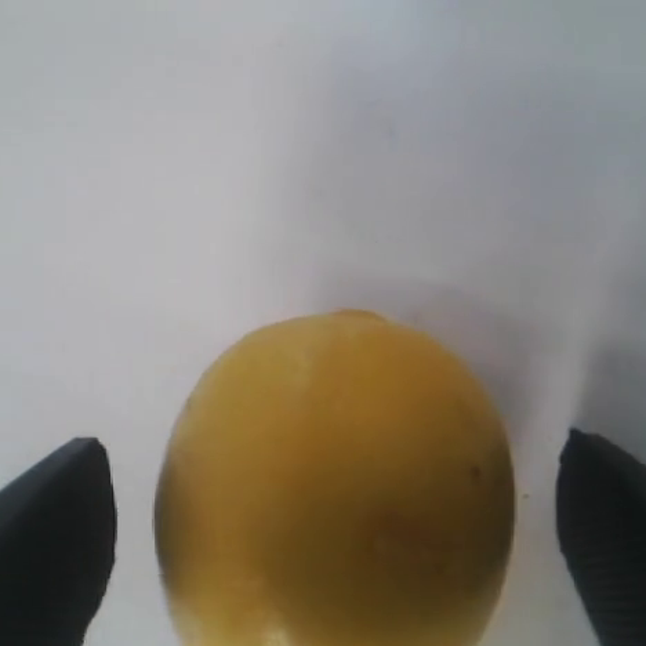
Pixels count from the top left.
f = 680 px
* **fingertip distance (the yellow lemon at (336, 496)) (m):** 0.023
